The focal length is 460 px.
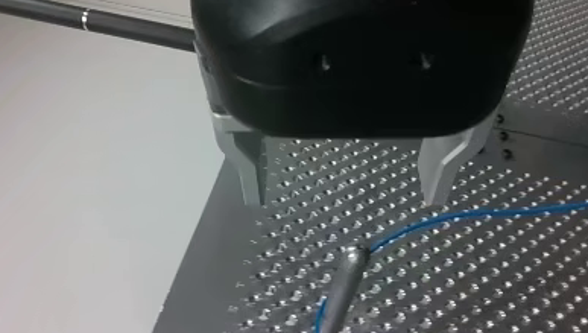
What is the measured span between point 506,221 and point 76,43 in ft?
1.653

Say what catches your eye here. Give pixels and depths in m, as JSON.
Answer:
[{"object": "post", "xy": [344, 280], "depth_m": 0.205}]

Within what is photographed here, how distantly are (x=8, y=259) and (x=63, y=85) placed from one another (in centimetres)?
21.2

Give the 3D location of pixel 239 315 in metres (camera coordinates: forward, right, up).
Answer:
(0.334, -0.040, -0.108)

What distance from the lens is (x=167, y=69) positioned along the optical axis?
1.750 ft

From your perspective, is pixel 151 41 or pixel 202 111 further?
pixel 151 41

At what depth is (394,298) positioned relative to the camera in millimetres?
357

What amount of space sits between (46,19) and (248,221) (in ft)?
1.477

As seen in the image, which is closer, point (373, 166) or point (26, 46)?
point (373, 166)

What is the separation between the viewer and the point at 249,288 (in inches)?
13.77

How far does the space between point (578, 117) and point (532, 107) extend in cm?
5.6

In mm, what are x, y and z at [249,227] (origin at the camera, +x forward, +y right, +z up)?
(389, -37, -51)

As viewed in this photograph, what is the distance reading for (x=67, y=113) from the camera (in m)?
0.463

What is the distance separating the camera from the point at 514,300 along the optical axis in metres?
0.367

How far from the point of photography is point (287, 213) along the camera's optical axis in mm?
406

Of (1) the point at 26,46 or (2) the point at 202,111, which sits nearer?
(2) the point at 202,111

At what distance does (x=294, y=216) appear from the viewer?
1.319 ft

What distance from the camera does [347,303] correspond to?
8.66 inches
